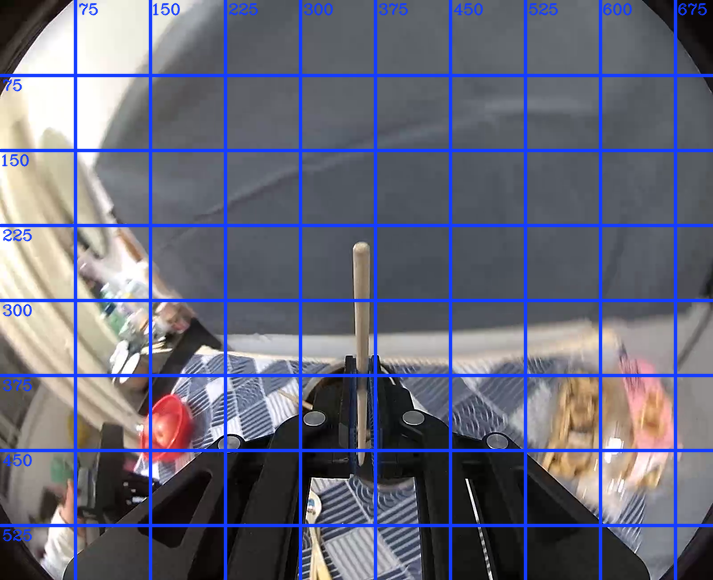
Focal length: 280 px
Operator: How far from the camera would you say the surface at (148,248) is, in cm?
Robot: 54.3
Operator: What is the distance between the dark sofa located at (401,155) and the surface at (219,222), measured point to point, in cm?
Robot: 30.6
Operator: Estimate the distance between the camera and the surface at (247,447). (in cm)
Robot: 6.5
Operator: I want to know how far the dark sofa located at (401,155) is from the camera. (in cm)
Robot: 24.7
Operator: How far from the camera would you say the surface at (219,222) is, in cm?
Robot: 39.5
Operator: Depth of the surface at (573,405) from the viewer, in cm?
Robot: 22.4
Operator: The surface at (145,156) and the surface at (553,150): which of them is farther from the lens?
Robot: surface at (145,156)
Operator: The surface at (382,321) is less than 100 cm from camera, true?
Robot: Yep.
